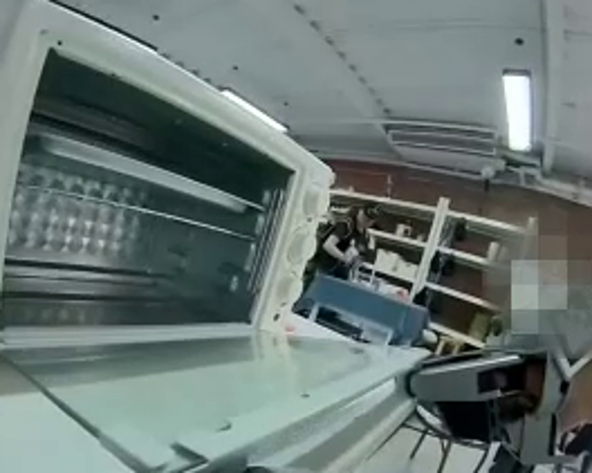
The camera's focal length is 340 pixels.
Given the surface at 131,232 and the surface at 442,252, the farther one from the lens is the surface at 442,252.
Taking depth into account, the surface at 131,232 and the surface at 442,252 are 4.02 meters apart.
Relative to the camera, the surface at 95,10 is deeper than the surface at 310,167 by 2.45 meters.
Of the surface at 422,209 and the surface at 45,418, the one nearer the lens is the surface at 45,418.
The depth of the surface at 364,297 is 2.66 meters.
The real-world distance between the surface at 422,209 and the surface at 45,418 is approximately 4.33 meters.
